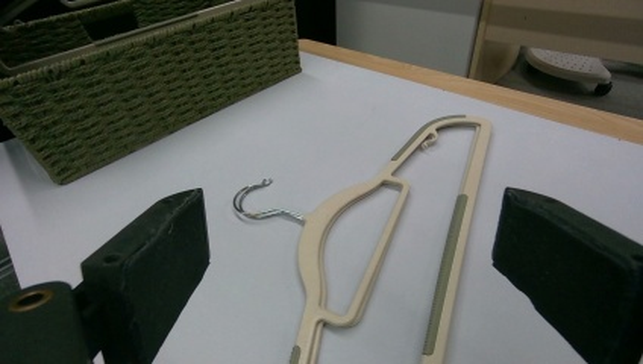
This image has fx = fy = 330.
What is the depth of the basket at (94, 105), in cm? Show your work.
True span ≈ 11.7 cm
Edges: (138, 36), (171, 133)
Span in pixels = sqrt((171 - 138)^2 + (133 - 36)^2) = 102 px
Depth = focal length * true span / span in pixels = 330 * 11.7 / 102 = 37.9 cm
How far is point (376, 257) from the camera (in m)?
0.26
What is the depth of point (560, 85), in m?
1.60
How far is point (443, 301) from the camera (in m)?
0.23
